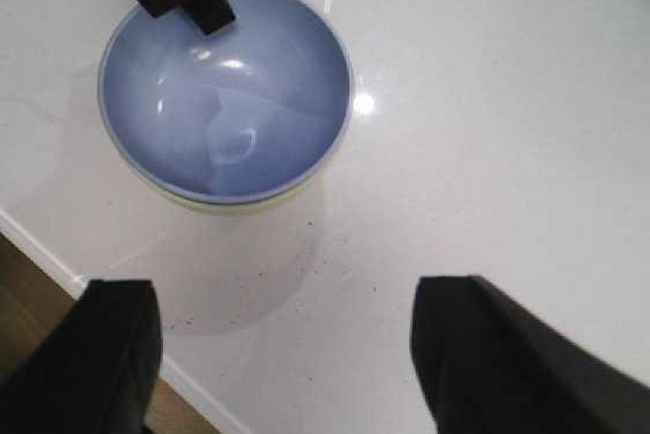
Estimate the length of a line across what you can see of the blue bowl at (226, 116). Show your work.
Real span ≈ 13.4 cm
Opposite edges: (110, 136), (344, 52)
Span in the image = √((344 - 110)² + (136 - 52)²) = 249 px
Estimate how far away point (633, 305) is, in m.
0.331
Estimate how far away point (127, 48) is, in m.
0.318
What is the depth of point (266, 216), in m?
0.351
